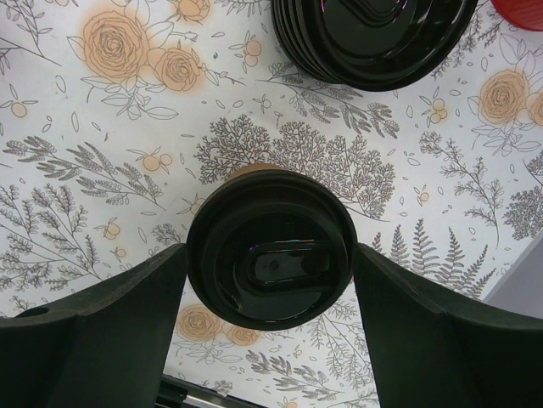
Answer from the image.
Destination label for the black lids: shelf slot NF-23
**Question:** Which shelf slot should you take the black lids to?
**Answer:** You should take them to shelf slot NF-23.

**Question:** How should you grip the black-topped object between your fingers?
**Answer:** Close your fingers gently on opposite sides and keep it upright, so you don't crush or tip it.

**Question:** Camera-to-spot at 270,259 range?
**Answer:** Looking through the camera, the spot at 270,259 is about 15.7 centimeters away.

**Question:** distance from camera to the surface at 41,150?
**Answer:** Seen from the camera, the surface at 41,150 lies at a depth of 22.8 centimeters.

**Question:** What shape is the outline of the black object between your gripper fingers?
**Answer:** Its outline is round.

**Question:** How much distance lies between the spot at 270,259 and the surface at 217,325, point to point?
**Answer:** The real-world distance between the spot at 270,259 and the surface at 217,325 is approximately 16.3 centimeters.

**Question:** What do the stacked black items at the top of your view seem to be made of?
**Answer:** Glossy plastic

